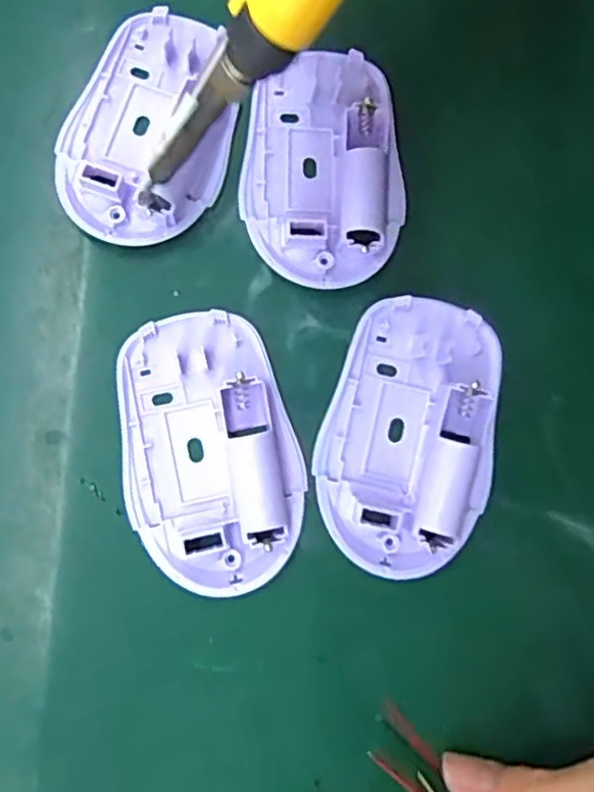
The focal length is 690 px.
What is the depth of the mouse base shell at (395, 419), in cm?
24.6
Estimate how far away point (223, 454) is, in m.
0.236
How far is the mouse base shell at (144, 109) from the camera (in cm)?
26.7
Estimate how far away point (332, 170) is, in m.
0.257
